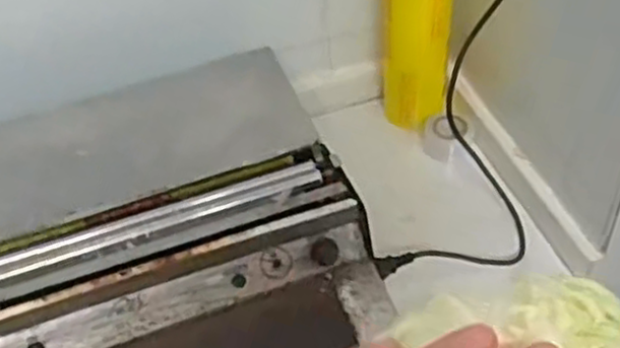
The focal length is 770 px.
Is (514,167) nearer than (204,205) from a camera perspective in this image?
No

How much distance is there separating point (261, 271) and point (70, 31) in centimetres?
44.3

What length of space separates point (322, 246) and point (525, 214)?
0.961 ft

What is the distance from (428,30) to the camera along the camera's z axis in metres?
0.93

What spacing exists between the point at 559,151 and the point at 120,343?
1.854ft

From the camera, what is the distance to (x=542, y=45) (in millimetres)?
956

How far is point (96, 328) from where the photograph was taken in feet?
2.38

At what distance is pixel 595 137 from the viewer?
3.010ft

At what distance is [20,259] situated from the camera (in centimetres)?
73.0

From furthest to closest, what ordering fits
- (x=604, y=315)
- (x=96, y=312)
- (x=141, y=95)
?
1. (x=141, y=95)
2. (x=96, y=312)
3. (x=604, y=315)

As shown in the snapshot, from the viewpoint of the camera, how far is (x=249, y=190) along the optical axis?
77.8 cm

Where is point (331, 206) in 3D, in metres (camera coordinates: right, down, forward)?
(0.022, 0.033, 0.747)

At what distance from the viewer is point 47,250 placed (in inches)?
28.99

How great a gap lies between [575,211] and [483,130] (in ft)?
0.50

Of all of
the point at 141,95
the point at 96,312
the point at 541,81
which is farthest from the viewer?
the point at 541,81

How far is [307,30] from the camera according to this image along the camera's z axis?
1024 mm

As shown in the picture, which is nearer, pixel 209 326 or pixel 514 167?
pixel 209 326

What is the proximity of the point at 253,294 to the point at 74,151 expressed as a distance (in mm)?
256

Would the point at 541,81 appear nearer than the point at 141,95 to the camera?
No

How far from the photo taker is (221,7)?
101.8cm

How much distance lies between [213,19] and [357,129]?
9.32 inches

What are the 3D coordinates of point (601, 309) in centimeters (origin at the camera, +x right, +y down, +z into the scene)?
(10.8, 5.0, 27.7)

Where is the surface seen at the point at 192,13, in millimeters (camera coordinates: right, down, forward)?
(-150, -205, 1022)
